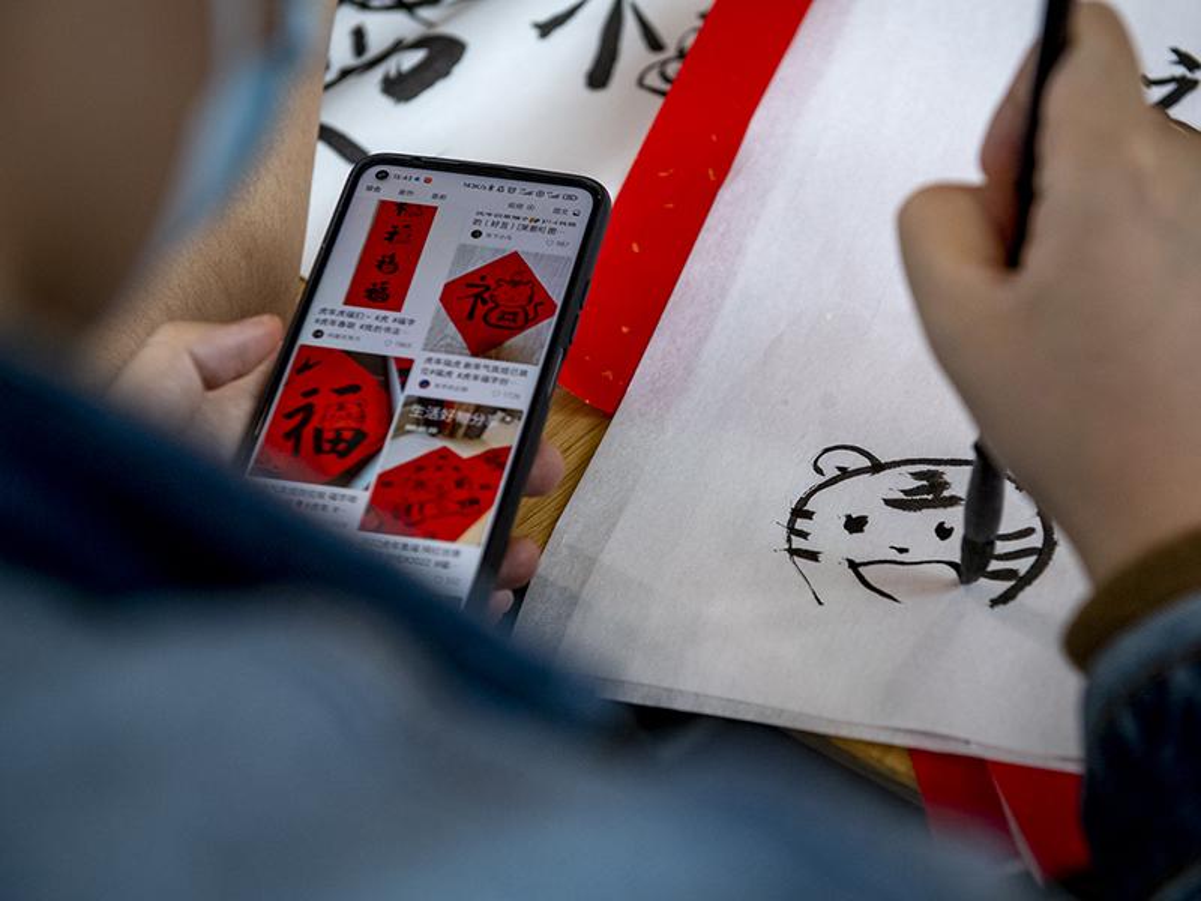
- Teleop here, how wide is the smartphone near (431, 361) so I can set the jaws? Say it as you would aloud.
- eighty-five millimetres
